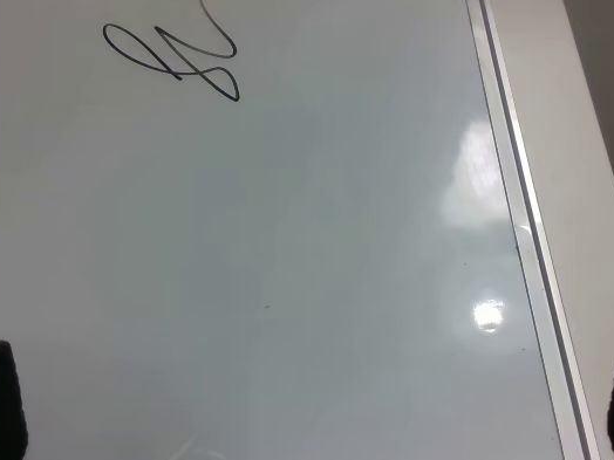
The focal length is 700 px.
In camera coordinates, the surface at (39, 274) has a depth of 15.5 inches.
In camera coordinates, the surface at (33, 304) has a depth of 15.1 inches.
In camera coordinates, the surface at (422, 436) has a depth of 14.0 inches.
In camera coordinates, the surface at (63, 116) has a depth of 17.8 inches.
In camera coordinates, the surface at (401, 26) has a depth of 20.7 inches.
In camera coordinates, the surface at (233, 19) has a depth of 20.3 inches.
